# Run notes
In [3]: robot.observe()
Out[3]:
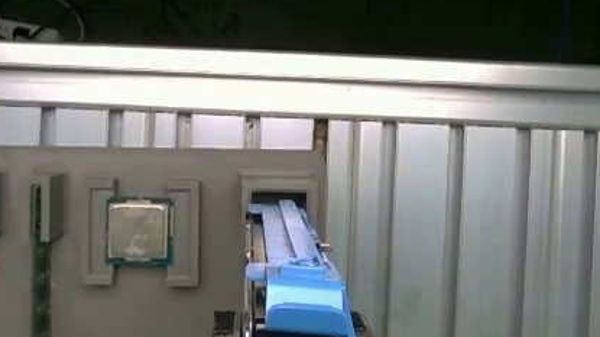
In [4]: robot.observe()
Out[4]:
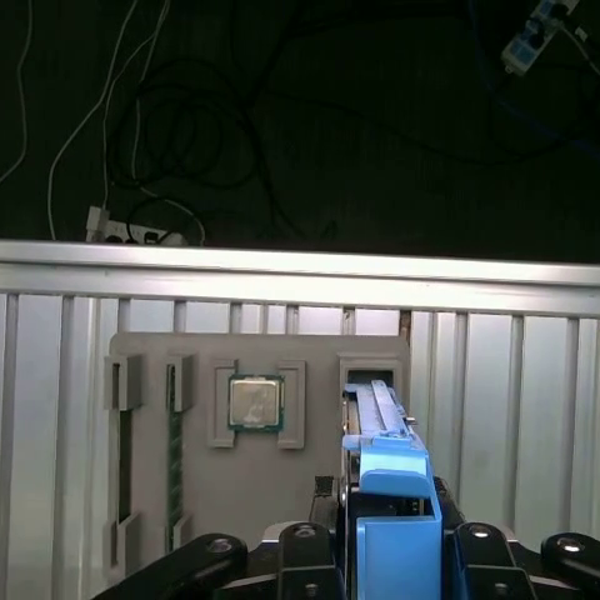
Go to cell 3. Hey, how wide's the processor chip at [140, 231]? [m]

0.036 meters

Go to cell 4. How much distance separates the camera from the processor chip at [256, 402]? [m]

0.328 meters

